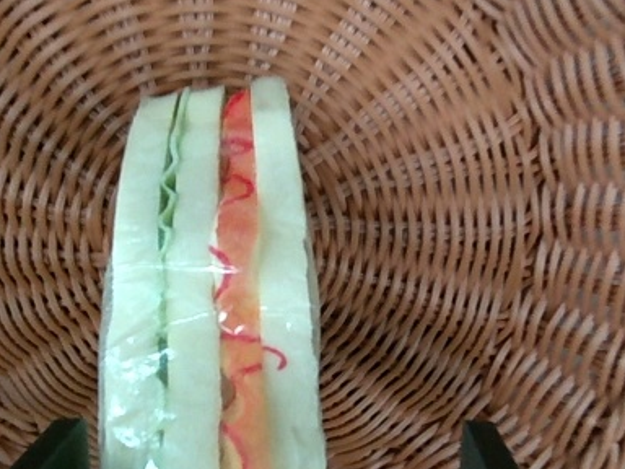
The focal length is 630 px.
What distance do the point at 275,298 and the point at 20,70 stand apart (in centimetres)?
11.7

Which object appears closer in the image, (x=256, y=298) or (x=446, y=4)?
(x=256, y=298)

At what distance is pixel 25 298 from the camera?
22.0 centimetres

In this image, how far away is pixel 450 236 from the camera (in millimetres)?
218

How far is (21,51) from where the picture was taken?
0.197m

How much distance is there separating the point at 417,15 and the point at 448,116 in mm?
34

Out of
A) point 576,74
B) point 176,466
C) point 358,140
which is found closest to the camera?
point 176,466

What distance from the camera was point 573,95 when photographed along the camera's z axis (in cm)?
19.1

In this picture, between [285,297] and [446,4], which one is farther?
[446,4]

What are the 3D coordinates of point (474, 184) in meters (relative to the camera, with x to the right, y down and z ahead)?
(0.055, -0.017, 0.213)

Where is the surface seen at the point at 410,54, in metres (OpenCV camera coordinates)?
(0.032, -0.058, 0.203)

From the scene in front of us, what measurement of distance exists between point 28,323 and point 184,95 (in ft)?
0.331

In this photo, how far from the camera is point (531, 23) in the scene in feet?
0.619

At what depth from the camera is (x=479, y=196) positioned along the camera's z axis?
8.44 inches

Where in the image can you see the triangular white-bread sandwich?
(212, 367)

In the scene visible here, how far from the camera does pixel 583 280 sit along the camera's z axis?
20.8cm

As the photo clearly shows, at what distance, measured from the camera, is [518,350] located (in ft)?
0.745

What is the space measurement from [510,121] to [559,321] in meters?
0.071
